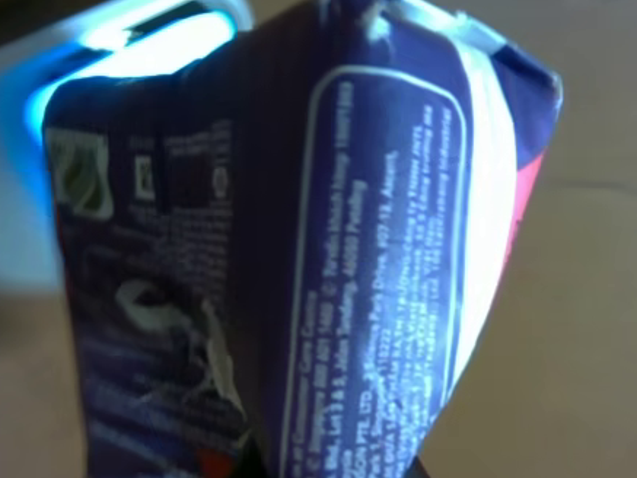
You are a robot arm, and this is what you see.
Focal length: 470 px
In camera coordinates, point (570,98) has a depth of 225 millimetres.
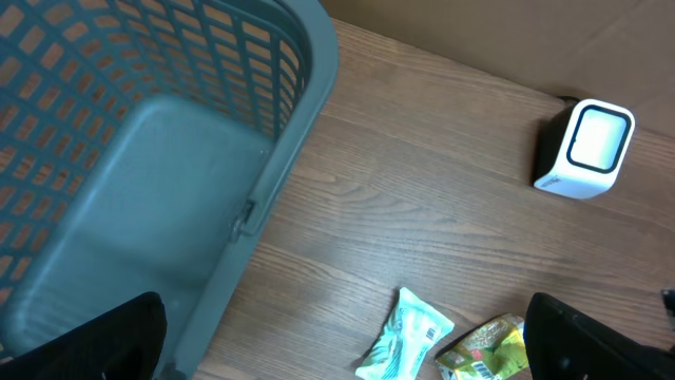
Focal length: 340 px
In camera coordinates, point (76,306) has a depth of 430 millimetres.
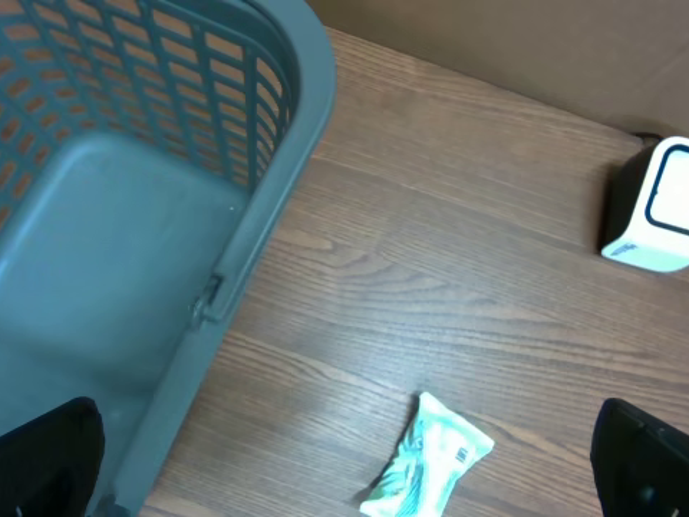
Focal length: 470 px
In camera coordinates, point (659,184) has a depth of 469 millimetres.
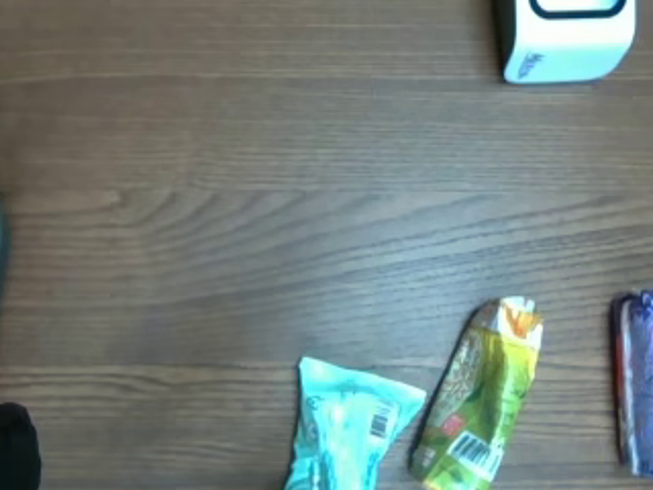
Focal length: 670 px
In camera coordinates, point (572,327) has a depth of 477 millimetres.
